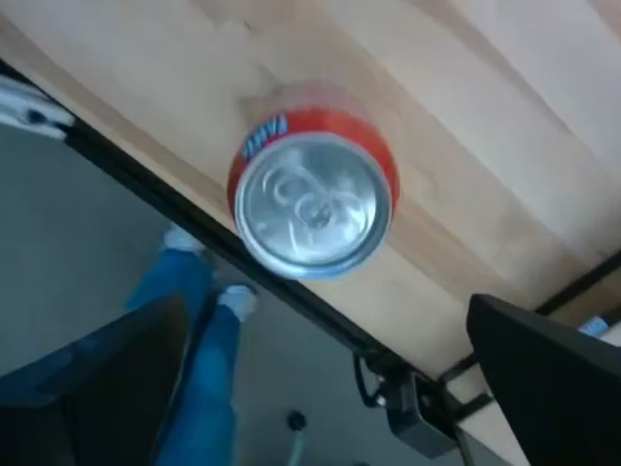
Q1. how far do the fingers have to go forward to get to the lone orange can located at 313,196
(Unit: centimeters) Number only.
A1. 4.9

